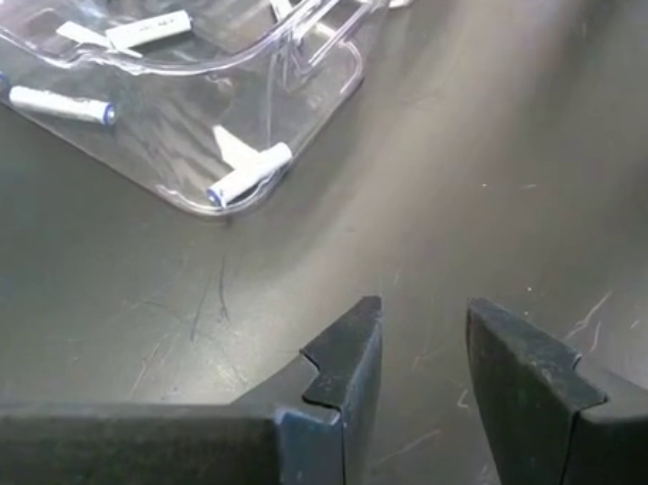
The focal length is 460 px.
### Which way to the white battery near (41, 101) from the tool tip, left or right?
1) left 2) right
1) left

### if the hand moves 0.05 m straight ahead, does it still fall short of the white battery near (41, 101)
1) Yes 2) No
1) Yes

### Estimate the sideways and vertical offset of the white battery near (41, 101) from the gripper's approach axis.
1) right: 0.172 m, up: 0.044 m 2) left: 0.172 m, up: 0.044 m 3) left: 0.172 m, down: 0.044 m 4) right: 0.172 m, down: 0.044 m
2) left: 0.172 m, up: 0.044 m

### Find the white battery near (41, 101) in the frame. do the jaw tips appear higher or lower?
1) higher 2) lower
2) lower

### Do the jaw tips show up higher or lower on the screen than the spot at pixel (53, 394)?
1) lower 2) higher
2) higher

